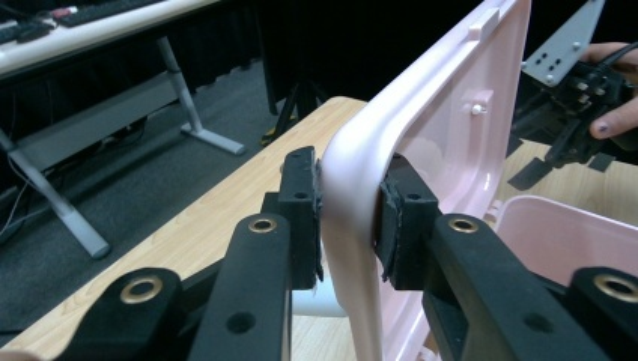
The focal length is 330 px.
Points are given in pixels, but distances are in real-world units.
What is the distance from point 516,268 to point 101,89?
81.98 inches

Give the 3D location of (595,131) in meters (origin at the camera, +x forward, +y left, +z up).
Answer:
(0.298, -0.254, 0.045)

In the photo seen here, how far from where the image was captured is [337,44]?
1.32m

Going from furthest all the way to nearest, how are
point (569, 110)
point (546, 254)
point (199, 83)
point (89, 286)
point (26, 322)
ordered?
point (199, 83) → point (26, 322) → point (89, 286) → point (569, 110) → point (546, 254)

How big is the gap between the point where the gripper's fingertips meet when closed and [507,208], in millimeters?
234

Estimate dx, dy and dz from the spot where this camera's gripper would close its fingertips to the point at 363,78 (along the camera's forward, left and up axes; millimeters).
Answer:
(1233, -176, 414)

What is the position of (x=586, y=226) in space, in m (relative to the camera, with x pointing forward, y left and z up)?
(0.262, -0.216, -0.037)

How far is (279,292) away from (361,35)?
1300mm

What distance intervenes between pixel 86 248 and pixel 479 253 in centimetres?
166.7

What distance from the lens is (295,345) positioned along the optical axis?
32.8cm

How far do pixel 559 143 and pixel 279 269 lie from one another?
36.7 cm

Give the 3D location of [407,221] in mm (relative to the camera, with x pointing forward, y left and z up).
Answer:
(80, -22, -10)

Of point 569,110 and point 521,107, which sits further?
point 521,107

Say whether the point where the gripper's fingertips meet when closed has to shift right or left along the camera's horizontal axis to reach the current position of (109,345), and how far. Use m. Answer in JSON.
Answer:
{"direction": "left", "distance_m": 0.035}

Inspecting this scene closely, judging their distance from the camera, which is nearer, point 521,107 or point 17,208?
point 521,107

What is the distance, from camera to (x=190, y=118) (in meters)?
1.81

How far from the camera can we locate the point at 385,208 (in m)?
0.09

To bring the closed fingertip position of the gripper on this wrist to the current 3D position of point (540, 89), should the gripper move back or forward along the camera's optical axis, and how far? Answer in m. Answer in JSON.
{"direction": "forward", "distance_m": 0.250}

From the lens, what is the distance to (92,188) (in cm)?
170.6

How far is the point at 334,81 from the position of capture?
146.7 cm

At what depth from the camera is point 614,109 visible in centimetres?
29.8

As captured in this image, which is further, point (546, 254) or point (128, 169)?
point (128, 169)

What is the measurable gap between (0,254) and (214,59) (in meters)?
1.64

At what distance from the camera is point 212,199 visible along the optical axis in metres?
0.51

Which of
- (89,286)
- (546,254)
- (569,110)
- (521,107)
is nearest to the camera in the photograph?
(546,254)

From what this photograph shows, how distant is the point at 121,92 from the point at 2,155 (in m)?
0.57

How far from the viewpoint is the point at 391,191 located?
3.42 inches
